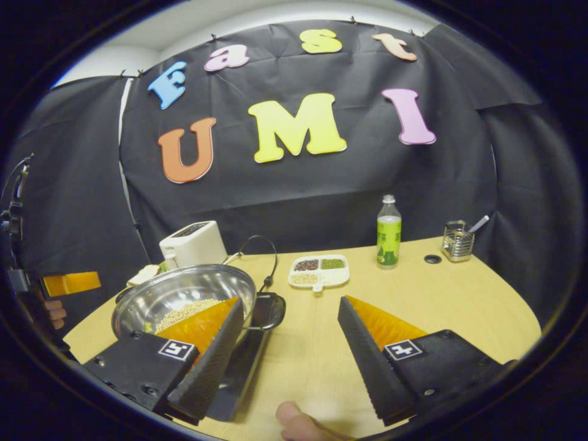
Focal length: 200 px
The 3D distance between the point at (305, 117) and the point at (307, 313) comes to 75.8 cm.
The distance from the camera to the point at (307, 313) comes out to 37.2 cm.
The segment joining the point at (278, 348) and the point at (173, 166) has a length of 86.1 cm.
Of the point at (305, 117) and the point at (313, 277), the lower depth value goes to the point at (313, 277).
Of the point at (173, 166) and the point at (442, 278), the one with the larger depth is the point at (173, 166).
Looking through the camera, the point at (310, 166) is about 72.0 cm away.
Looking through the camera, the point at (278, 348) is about 27.8 cm away.
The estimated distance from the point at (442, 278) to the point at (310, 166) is 61.5 cm.
